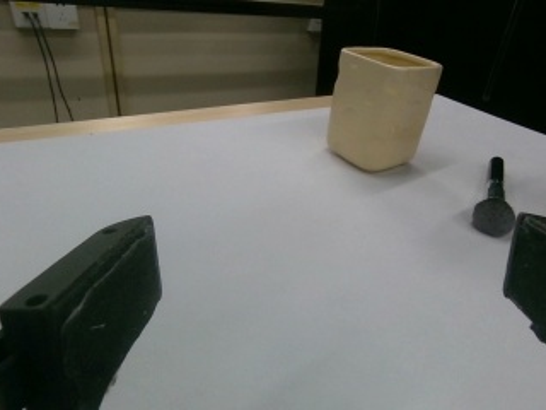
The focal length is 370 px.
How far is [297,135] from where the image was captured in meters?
0.443

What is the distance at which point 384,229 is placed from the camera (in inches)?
11.72

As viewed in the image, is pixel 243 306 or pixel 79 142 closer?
pixel 243 306

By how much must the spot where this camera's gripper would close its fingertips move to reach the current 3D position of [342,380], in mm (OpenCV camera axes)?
(19, 81, 73)

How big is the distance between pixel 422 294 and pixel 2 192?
31.9 cm

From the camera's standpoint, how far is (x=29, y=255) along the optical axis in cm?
24.2

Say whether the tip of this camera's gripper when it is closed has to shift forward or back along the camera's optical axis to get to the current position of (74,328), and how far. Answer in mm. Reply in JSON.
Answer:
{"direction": "back", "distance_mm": 52}

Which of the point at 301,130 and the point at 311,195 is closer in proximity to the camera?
the point at 311,195

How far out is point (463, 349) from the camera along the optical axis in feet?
0.673

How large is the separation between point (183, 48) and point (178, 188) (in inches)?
52.14

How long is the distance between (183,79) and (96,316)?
1.598 meters

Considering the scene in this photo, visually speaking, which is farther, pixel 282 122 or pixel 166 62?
pixel 166 62

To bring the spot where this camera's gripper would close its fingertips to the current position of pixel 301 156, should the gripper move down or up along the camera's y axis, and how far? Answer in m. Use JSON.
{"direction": "up", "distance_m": 0.060}

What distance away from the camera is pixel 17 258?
238 mm

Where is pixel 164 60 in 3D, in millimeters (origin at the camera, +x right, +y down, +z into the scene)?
(-417, -560, 1462)

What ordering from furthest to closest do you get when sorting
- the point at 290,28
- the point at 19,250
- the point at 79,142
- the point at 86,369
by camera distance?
the point at 290,28 → the point at 79,142 → the point at 19,250 → the point at 86,369

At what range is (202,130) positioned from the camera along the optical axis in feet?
1.408

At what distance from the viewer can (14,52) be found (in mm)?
1191

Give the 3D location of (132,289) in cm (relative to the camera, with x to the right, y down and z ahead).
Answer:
(-2.9, 1.8, 7.9)

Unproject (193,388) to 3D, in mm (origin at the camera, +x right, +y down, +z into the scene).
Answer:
(-37, 87, 177)

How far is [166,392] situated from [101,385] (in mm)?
120

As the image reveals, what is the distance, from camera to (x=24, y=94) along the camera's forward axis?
1.260 meters

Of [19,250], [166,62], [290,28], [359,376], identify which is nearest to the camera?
[359,376]

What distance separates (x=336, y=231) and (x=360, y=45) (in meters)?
1.244

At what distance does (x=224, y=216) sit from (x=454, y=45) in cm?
101.7

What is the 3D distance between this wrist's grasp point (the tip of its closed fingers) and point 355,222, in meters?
0.196

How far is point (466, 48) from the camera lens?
98.7 centimetres
